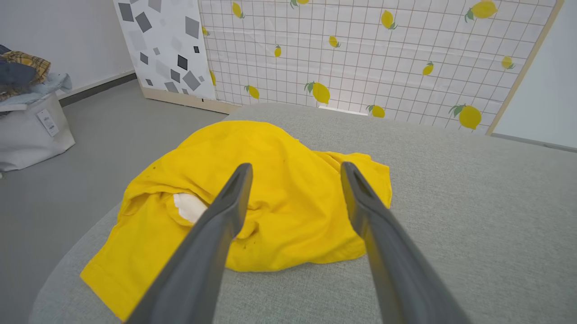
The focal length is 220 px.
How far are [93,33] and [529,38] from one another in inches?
88.22

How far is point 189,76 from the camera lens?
118.5cm

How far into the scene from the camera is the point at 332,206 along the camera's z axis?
0.223 m

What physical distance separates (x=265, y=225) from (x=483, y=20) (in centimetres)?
93.4

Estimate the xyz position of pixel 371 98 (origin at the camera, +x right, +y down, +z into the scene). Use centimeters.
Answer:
(34.9, -23.2, 92.5)

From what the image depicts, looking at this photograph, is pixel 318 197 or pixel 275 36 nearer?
pixel 318 197

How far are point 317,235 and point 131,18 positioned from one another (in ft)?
4.746

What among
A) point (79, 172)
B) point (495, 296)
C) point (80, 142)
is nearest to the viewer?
point (495, 296)

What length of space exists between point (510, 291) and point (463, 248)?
0.047 metres

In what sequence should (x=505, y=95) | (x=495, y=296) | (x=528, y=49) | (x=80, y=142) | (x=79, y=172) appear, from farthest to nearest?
(x=80, y=142), (x=79, y=172), (x=505, y=95), (x=528, y=49), (x=495, y=296)

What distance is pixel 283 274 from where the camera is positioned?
7.88 inches

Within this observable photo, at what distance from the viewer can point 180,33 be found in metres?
1.056

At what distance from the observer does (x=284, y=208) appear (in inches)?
9.08

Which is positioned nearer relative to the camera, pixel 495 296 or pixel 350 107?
pixel 495 296

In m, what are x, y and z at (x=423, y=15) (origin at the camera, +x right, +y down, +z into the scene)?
(0.451, -0.459, 0.716)

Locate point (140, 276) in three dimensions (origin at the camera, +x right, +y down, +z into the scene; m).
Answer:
(-0.129, 0.108, 0.185)

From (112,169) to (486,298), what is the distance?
1178mm

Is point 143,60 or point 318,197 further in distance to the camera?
point 143,60

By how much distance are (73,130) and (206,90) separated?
766mm

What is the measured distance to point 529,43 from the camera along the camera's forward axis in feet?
2.154

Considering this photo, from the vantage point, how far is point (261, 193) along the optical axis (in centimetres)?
22.7

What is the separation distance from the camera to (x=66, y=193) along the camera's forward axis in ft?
2.645

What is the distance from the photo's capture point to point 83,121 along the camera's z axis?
124.3 cm
